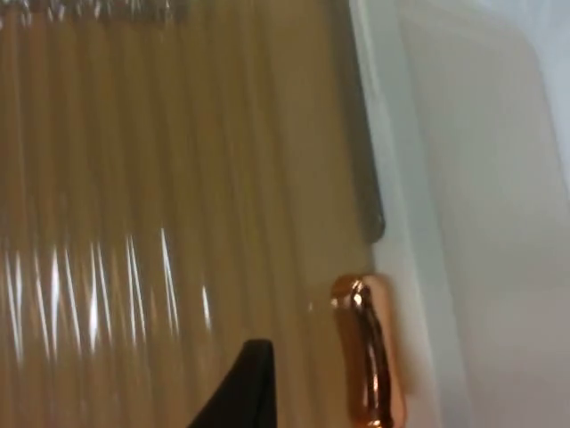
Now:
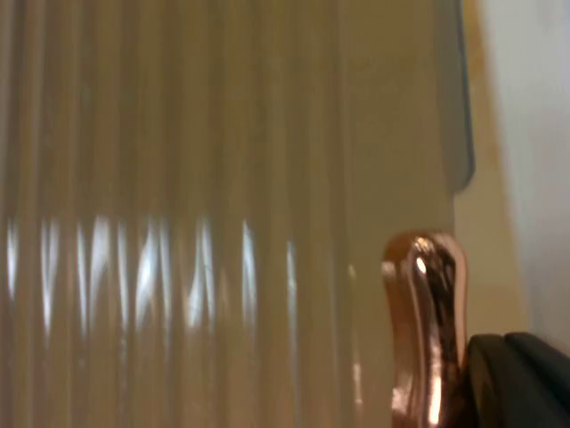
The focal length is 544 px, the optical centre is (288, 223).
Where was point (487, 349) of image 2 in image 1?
on the gripper
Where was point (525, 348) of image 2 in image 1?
on the gripper
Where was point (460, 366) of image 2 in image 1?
on the gripper
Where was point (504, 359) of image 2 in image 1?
on the gripper
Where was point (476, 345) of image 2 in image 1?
on the gripper
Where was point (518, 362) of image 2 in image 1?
on the gripper
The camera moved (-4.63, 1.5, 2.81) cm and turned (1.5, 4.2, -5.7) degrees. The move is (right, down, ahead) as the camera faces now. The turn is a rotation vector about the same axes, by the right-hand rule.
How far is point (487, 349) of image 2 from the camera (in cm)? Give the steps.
Match in image 1: it moves with the camera, so can't triangulate
Depth by eye ≈ 11.1 cm
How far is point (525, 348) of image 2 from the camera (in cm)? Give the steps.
Match in image 1: it moves with the camera, so can't triangulate
Depth by eye ≈ 11.2 cm
